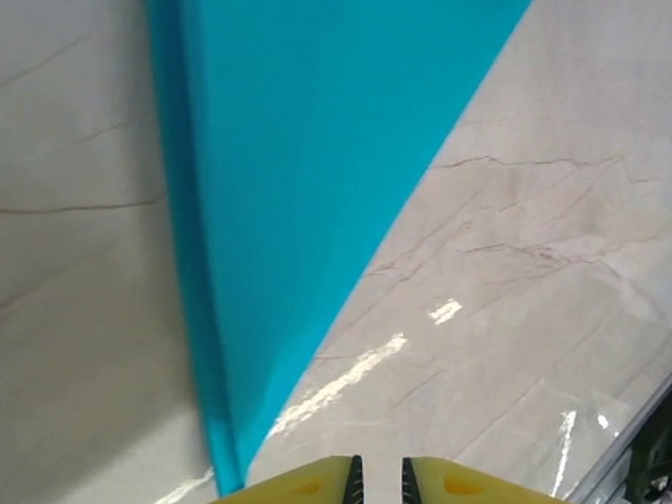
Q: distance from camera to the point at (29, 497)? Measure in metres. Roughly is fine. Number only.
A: 0.09
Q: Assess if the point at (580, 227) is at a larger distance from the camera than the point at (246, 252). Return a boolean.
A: True
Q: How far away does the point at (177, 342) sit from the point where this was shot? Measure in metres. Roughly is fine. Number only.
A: 0.10
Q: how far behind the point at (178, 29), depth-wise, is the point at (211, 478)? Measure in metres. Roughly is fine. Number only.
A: 0.03
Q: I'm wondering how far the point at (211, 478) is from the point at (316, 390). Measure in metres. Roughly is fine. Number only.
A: 0.03
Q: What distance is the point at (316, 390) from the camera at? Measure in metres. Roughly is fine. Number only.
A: 0.12
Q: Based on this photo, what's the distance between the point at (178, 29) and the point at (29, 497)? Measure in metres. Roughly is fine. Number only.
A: 0.07
